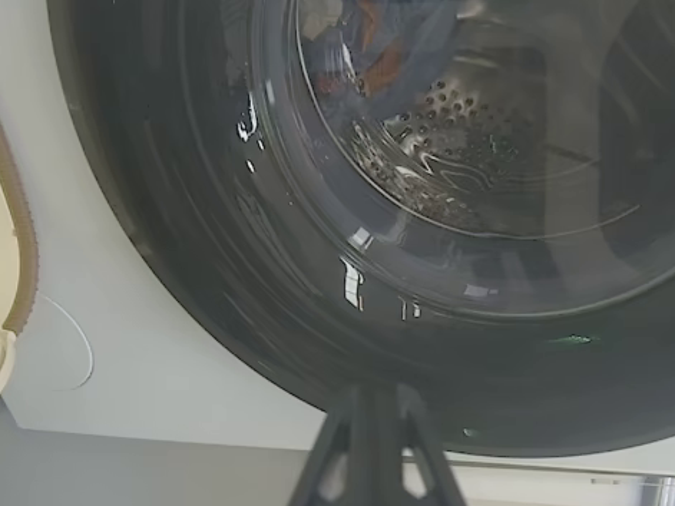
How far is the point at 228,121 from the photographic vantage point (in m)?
0.378

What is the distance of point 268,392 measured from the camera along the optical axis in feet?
1.642

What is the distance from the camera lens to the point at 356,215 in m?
0.428

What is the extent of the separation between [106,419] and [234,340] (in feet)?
0.637

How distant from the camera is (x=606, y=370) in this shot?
40.0 centimetres

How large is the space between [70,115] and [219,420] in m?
0.250

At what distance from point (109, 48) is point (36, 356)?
10.81 inches

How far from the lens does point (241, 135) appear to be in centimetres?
38.4

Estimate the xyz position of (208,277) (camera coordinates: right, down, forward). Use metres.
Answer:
(-0.073, 0.015, 0.406)

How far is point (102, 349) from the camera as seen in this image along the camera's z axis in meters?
0.514

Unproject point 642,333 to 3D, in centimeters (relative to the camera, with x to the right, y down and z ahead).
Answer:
(17.6, 4.7, 39.2)

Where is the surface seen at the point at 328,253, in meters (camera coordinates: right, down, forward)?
(-0.005, 0.001, 0.419)

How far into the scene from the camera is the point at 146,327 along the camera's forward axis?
1.617ft

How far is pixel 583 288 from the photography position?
0.407m

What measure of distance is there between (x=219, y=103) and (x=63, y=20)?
3.24 inches

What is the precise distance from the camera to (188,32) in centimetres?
35.0

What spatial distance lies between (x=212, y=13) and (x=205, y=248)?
4.90 inches

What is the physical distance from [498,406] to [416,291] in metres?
0.086
